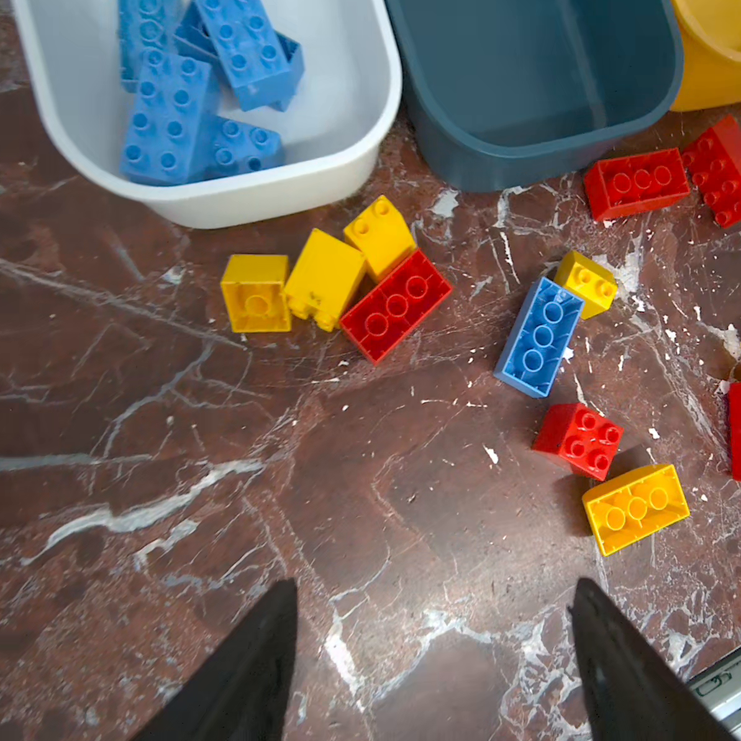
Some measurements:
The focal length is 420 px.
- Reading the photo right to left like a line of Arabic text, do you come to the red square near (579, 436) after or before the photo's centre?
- before
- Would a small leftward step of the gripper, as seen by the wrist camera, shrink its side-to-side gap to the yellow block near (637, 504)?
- no
